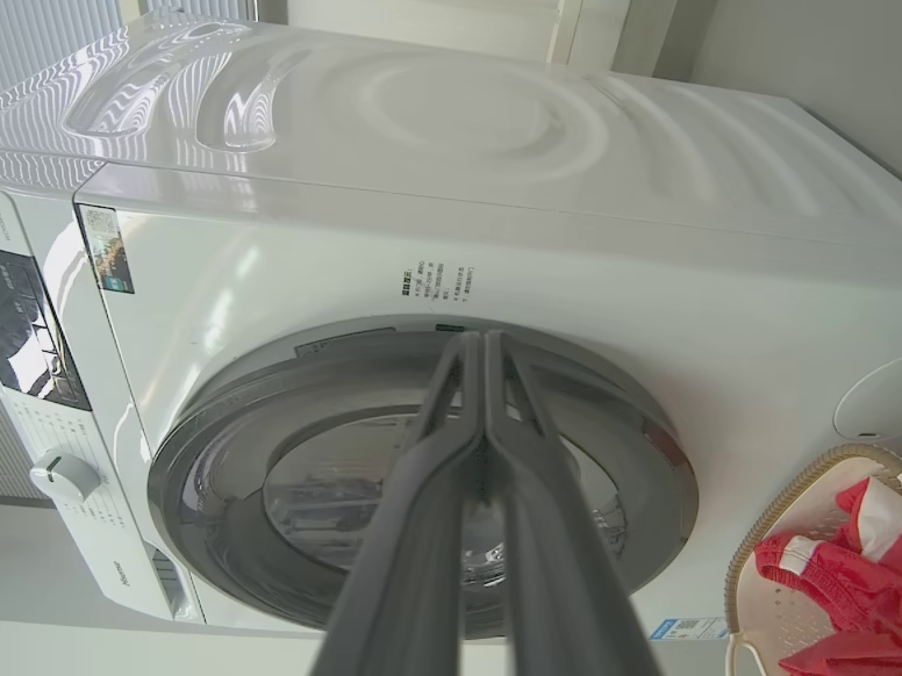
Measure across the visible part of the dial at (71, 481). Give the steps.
Actual size: about 5.5 cm
Edge pixels: (41, 457), (89, 496)
Size in the image = sqrt((89 - 41)^2 + (496 - 457)^2) = 62 px
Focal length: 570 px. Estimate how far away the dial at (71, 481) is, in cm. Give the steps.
Distance from the camera = focal length * actual size / size in the image = 570 * 5.5 / 62 = 50.6 cm
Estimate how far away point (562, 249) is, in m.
0.393
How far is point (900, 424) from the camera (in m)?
0.496
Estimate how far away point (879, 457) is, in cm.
42.8
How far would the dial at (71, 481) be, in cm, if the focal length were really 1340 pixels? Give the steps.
Distance from the camera = focal length * actual size / size in the image = 1340 * 5.5 / 62 = 118.9 cm
